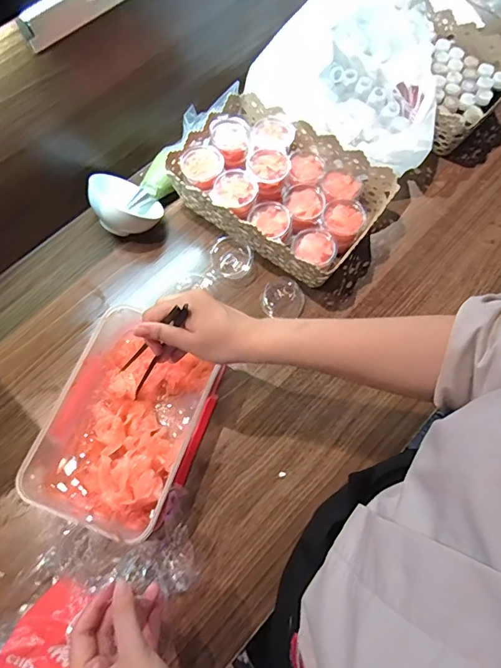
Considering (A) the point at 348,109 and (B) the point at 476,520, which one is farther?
(A) the point at 348,109

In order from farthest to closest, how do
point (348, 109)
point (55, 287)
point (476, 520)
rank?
point (348, 109) > point (55, 287) > point (476, 520)

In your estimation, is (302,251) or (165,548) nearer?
(165,548)

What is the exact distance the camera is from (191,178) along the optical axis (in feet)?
2.079

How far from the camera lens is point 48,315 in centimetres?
65.2

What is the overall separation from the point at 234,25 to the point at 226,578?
2.551 feet

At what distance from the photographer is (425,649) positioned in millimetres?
195

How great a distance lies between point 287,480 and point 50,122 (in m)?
0.558

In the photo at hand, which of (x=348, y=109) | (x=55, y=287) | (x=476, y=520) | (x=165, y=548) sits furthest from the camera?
(x=348, y=109)

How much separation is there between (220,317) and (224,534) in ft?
0.912

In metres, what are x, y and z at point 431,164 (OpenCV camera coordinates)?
(0.301, -0.282, 0.740)

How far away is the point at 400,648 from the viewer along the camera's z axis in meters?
0.203

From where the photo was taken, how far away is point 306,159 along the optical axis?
68.6 cm

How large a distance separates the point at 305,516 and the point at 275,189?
451 mm

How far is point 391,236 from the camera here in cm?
69.9

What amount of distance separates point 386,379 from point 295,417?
206mm

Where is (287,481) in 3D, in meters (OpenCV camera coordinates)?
(0.047, 0.189, 0.570)

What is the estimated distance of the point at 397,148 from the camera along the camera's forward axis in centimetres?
65.1

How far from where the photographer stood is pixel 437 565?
8.28 inches

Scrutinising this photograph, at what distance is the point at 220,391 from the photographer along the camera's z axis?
60.4cm

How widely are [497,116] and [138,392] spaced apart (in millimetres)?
763

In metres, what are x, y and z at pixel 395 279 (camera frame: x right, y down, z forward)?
(0.216, -0.081, 0.663)

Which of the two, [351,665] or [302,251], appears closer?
[351,665]
